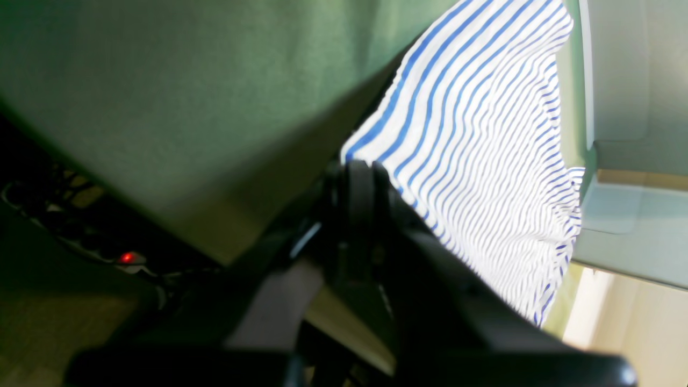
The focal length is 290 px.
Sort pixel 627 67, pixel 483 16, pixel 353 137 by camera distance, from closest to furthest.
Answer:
pixel 353 137, pixel 483 16, pixel 627 67

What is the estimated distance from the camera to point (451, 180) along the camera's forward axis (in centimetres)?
31.8

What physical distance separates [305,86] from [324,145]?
0.138ft

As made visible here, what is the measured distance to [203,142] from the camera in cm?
16.1

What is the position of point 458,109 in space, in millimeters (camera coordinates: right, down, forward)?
(117, -94, 314)

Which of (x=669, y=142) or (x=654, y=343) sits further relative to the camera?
(x=654, y=343)

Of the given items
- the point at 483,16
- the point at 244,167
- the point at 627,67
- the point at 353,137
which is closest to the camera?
the point at 244,167

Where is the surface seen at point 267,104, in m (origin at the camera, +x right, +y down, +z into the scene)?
(-0.051, -0.057, 0.182)

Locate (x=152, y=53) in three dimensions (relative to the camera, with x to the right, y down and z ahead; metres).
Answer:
(-0.096, -0.070, 0.141)

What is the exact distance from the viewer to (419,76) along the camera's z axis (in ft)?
0.878

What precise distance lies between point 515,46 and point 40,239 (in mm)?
997

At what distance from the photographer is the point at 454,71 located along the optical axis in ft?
0.996

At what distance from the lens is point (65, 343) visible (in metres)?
0.698

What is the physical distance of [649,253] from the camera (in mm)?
653

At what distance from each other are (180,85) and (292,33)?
7.8cm

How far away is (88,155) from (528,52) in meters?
0.474

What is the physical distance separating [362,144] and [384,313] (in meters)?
0.162

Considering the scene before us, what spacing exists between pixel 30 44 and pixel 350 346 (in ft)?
0.914

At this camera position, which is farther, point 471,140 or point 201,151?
point 471,140

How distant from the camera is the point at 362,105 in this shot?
0.760ft

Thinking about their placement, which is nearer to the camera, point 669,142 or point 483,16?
point 483,16

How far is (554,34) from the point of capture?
39.9 centimetres

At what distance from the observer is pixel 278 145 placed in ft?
0.622
